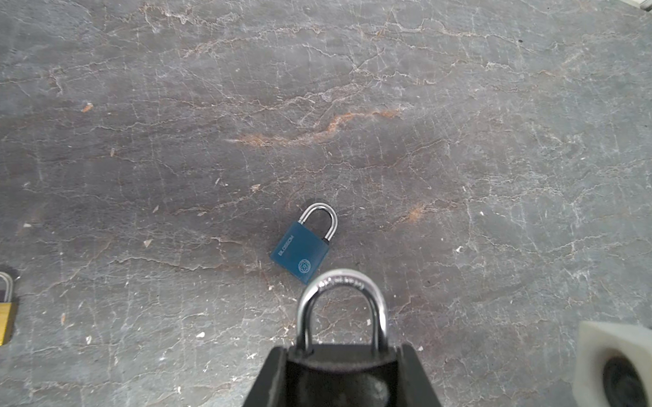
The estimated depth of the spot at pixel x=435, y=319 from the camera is 29 cm.
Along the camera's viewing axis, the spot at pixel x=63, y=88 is 25 cm out.
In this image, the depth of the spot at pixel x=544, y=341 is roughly 32 cm.
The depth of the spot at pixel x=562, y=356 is 32 cm.
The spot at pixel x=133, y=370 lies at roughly 23 cm from the camera.
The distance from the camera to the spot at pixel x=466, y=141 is 34 cm.
